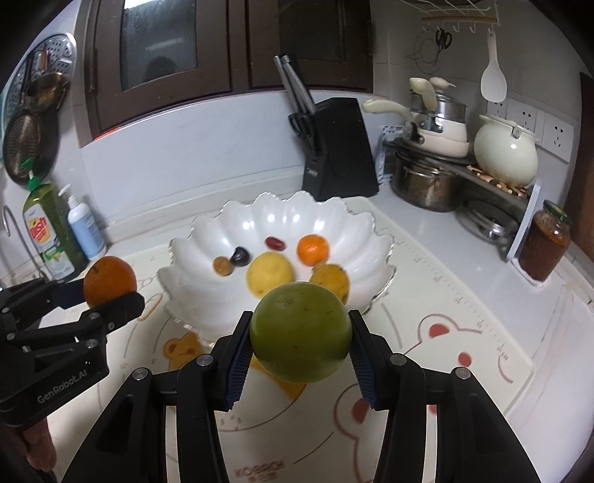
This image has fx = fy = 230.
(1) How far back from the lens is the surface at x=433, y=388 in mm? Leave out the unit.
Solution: 61
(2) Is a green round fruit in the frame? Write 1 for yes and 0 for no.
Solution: 1
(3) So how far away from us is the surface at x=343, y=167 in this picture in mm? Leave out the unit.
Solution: 440
